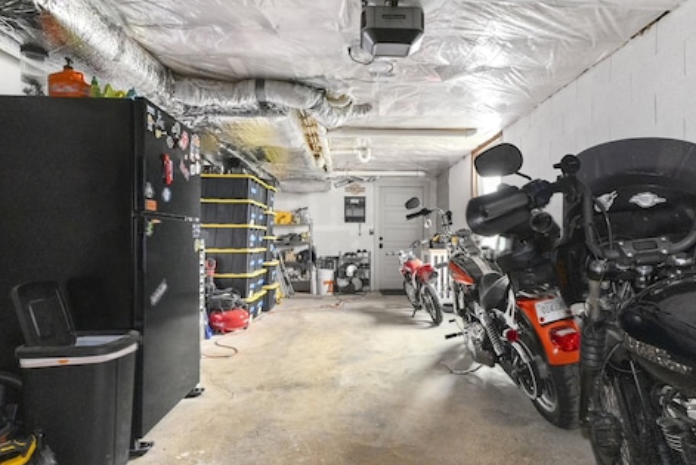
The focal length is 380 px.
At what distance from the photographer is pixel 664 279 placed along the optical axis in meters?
0.83

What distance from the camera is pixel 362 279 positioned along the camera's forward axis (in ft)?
22.9

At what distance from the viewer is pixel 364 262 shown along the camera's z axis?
7063mm

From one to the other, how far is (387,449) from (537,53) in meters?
2.58

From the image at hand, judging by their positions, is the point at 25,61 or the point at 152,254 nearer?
the point at 152,254

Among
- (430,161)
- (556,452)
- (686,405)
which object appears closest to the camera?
(686,405)

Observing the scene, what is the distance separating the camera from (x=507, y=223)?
3.68ft

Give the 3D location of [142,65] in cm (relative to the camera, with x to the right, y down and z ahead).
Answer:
(-126, -103, 253)

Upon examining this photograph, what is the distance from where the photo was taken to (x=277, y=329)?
13.4ft

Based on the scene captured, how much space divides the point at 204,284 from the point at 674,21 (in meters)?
4.07

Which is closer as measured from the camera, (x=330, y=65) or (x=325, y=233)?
(x=330, y=65)

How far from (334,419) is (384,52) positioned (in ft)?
6.48

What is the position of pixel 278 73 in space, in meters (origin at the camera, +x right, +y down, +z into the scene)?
(-0.50, -1.17, 2.95)

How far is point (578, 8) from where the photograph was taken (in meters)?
2.00

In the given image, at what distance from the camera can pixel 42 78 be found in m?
2.27

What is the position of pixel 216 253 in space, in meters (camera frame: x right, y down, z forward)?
(-1.49, 0.25, 4.48)

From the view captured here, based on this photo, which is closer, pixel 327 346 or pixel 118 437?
pixel 118 437

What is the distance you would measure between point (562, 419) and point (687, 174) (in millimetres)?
1175

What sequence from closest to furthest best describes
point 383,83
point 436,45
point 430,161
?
point 436,45 → point 383,83 → point 430,161

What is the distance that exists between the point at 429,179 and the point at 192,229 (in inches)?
229

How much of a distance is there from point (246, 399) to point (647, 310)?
214cm

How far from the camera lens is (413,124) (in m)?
4.34

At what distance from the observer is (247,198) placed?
456 cm
